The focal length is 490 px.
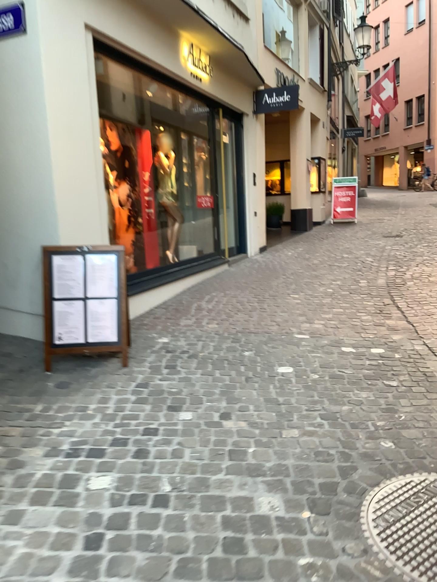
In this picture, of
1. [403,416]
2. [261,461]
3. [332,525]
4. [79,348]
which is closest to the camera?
[332,525]

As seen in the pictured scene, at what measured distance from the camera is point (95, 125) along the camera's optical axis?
157 inches

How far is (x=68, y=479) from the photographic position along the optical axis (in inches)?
81.2

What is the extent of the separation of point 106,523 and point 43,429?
32.2 inches

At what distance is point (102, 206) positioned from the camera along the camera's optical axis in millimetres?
4082

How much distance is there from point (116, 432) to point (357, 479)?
46.2 inches

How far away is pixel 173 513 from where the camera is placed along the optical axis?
187cm

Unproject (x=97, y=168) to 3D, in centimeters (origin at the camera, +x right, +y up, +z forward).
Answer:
(-99, 97, 404)

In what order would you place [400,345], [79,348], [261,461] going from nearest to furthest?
[261,461] < [79,348] < [400,345]

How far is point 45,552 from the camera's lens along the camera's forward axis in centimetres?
168

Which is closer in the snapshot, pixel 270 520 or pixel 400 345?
pixel 270 520

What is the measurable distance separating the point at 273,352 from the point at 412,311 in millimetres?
1724

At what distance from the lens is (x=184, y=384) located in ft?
10.1

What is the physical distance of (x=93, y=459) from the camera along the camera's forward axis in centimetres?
221

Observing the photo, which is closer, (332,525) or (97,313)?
(332,525)

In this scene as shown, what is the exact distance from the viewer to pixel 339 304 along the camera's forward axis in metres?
4.84

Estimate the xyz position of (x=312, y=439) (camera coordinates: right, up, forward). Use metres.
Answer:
(0.47, -0.76, 2.40)

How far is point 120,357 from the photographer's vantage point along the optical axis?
11.2ft

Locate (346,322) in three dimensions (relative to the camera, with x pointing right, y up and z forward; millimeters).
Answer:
(1128, -336, 4270)

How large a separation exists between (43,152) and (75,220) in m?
0.58

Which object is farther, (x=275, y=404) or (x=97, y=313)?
(x=97, y=313)

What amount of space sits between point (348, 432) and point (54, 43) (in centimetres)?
333

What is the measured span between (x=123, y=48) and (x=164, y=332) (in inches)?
103
